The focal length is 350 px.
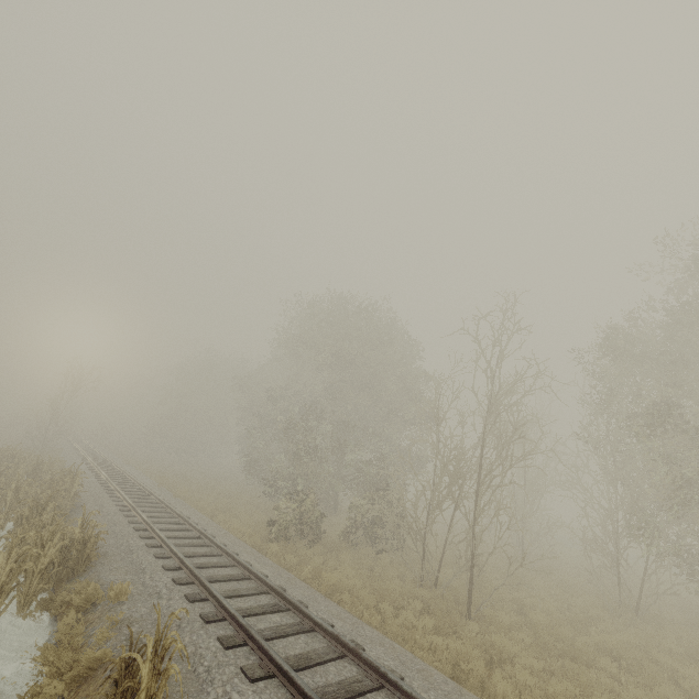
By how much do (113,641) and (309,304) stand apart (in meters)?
21.8

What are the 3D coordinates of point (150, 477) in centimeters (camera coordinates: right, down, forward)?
(-1582, 1024, 2789)

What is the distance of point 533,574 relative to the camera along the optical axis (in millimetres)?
17784

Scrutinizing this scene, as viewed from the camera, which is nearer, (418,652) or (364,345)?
(418,652)

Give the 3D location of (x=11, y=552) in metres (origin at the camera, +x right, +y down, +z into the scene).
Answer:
(-6.90, 4.16, 7.16)

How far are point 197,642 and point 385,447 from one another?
16640 millimetres

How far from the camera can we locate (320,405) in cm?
2540

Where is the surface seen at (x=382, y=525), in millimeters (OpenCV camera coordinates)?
(1655, 8901, 17628)

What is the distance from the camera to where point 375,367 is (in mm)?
25246

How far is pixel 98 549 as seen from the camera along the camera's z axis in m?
10.3

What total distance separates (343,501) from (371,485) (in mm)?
14250

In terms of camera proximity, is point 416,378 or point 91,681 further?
point 416,378

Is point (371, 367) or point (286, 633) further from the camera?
point (371, 367)

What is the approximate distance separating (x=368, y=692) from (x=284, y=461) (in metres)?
22.5

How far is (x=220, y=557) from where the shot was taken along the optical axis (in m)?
10.9

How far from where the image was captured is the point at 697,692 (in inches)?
335

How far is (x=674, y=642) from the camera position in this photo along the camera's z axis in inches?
440

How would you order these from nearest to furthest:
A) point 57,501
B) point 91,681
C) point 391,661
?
point 91,681 < point 391,661 < point 57,501

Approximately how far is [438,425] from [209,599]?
9125mm

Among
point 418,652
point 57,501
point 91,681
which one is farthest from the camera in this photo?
point 57,501

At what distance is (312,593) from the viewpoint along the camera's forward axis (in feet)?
31.9

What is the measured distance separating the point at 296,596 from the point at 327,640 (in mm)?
2284
